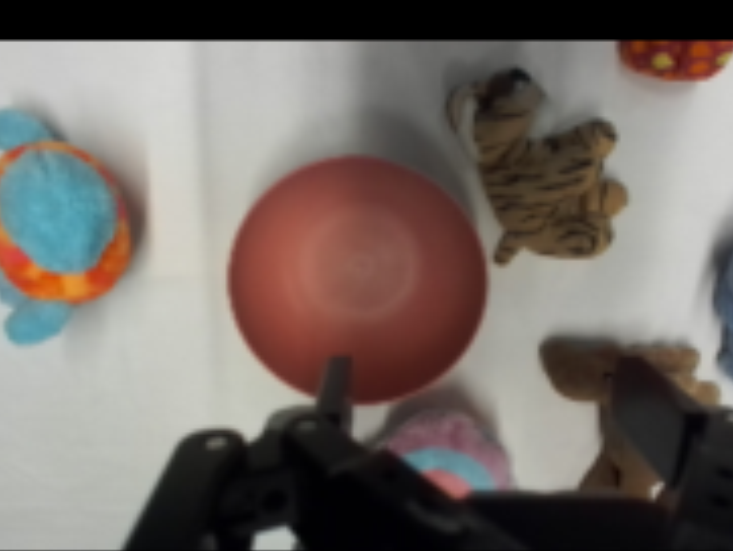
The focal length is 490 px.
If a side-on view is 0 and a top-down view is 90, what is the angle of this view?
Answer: 73°.
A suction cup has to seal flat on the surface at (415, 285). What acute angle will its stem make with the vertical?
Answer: 15°.
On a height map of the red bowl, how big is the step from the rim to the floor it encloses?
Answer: 51 millimetres.
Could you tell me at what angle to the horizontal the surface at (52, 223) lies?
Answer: 7°.
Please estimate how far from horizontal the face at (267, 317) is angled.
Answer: 62°.
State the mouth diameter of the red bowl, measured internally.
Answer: 168 millimetres.
